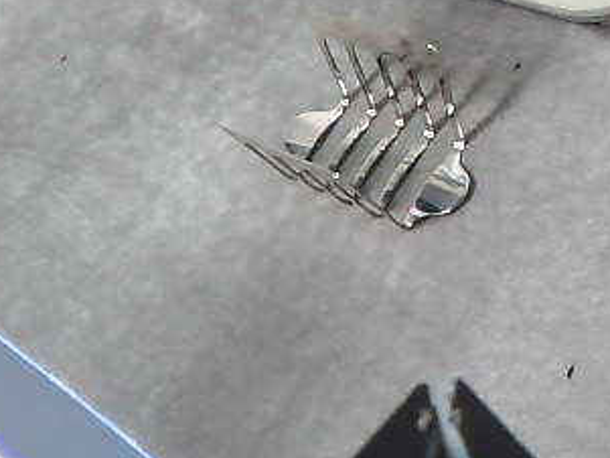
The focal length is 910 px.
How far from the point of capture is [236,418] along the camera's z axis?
42.6 cm

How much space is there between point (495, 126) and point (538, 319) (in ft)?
0.346

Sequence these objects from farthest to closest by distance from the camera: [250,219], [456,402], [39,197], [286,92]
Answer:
[39,197] → [286,92] → [250,219] → [456,402]

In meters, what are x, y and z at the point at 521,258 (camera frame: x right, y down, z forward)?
(0.096, 0.013, 0.399)

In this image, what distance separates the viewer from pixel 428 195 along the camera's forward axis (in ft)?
1.431

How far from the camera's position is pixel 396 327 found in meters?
0.412

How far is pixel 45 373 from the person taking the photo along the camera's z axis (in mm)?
487

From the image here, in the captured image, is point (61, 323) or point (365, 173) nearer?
point (365, 173)

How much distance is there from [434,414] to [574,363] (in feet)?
0.884

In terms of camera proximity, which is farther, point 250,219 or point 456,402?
point 250,219

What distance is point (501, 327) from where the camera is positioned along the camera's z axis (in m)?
0.388

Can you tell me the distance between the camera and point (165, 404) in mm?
446

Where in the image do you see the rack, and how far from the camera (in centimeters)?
(373,132), 47.0 centimeters

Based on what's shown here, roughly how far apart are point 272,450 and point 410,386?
0.223 feet

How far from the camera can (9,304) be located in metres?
0.520

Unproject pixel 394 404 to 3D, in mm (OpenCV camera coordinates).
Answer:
(38, 76, 394)

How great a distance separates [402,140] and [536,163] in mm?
73

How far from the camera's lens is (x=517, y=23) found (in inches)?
18.19
